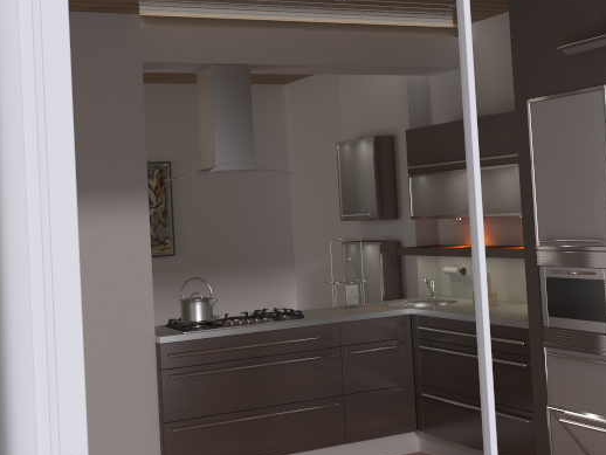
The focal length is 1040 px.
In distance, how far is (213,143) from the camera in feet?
20.0

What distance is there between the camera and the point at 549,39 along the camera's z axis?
4.96 m

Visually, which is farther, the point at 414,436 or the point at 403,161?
the point at 403,161

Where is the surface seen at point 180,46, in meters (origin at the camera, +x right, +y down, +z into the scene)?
(-0.70, -1.03, 5.94)

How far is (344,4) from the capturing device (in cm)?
579

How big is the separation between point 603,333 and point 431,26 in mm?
2657

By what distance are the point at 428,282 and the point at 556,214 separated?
1.93m

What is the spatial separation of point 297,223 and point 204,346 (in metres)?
3.52

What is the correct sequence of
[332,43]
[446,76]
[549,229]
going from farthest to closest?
[446,76], [332,43], [549,229]

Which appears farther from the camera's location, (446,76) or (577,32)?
(446,76)

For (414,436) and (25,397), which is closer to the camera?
(25,397)

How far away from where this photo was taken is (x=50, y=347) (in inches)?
88.3

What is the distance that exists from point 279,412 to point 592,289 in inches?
82.4

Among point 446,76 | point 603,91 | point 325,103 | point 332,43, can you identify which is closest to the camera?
point 603,91

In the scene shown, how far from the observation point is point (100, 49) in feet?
18.9

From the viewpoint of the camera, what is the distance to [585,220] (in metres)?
4.83

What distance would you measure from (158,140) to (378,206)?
2477mm

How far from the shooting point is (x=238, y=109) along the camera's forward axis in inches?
243

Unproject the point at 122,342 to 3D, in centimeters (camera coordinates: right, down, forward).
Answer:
(-98, 62, 580)

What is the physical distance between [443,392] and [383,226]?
174 cm

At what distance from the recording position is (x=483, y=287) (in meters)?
2.70

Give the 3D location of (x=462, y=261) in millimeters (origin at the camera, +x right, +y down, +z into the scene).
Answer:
(1066, 228, 6894)

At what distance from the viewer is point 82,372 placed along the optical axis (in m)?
2.28
